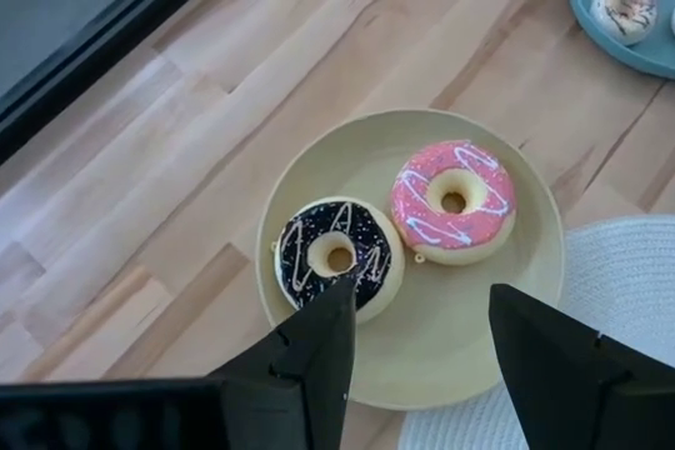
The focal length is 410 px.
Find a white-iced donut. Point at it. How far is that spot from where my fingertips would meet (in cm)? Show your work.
Where the fingertips would meet: at (428, 299), depth ≈ 11.0 cm
White-iced donut: at (625, 18), depth ≈ 30.4 cm
Ahead = object depth - fingertip depth = 30.4 - 11.0 = 19.4 cm
Right of the fingertips ≈ 16.8 cm
Down from the fingertips ≈ -17.9 cm
Straight-line distance = sqrt(ahead^2 + right^2 + down^2) = sqrt(19.4^2 + 16.8^2 + (-17.9)^2) = 31.3 cm
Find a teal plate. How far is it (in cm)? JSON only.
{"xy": [658, 56], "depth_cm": 30.9}
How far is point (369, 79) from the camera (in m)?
0.321
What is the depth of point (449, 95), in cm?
31.5
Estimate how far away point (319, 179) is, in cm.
28.3
